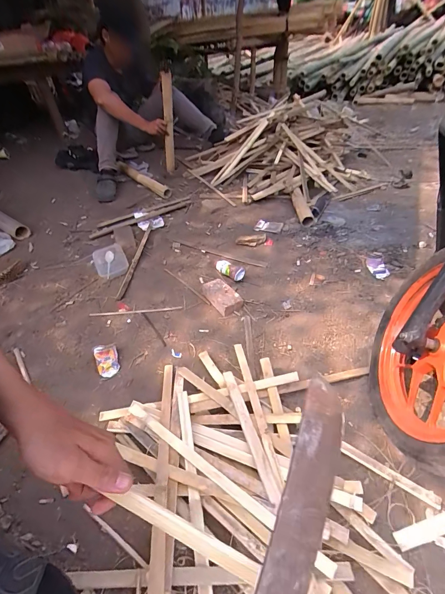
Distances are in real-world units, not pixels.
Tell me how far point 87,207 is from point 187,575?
1.768 meters

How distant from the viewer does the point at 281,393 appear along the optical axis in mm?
838

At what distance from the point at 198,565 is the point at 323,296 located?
853mm

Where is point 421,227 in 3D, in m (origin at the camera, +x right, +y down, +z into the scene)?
(0.910, -0.316, 1.469)

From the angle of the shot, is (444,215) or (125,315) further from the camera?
(125,315)

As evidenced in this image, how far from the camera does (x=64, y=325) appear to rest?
1115 mm

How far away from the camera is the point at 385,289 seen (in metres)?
1.164

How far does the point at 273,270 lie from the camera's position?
1.270 metres

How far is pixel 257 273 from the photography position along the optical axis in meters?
1.265

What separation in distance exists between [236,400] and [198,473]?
0.615 feet

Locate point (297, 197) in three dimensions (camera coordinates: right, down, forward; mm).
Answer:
(392, -524, 1688)

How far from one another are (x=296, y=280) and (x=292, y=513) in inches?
40.78

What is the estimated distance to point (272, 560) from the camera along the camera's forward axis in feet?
0.744

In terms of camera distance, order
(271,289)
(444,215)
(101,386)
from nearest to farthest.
(444,215) < (101,386) < (271,289)

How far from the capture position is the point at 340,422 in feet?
0.857

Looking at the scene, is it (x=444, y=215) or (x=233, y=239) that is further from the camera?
(x=233, y=239)

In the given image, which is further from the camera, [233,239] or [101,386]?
[233,239]

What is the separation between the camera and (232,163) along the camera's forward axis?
1.997 metres

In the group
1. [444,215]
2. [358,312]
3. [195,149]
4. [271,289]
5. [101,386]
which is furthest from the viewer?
[195,149]

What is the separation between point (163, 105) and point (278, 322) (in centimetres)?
155.1

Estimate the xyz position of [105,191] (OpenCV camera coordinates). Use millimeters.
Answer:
(-695, -629, 1910)

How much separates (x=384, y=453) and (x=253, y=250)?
35.30 inches

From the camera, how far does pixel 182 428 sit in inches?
28.99
